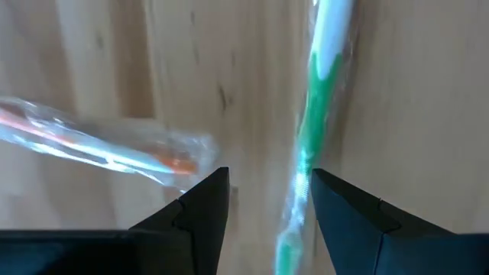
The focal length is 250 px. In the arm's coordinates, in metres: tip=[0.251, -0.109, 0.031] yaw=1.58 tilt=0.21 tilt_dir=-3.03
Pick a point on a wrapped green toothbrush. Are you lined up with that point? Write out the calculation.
Wrapped green toothbrush: pixel (309, 145)
Where the gripper would land: (266, 168)
Offset right in the picture ≈ 0.022 m
Offset up in the picture ≈ 0.014 m
Picture right, in the arm's axes = (cos(yaw), sin(yaw)) = (cos(1.58), sin(1.58)) = (-0.009, 1.000)
Picture up, in the arm's axes = (-sin(yaw), cos(yaw)) = (-1.000, -0.009)
Move = offset right × picture right + offset up × picture up = 0.022 × (-0.009, 1.000) + 0.014 × (-1.000, -0.009) = (-0.014, 0.022) m
New position = tip + move = (0.251, -0.109) + (-0.014, 0.022) = (0.237, -0.087) m
Length of the move = √((-0.014)² + 0.022²) = 0.026 m
Lined up (within 0.02 m)? 0.026 ≥ 0.02, so no
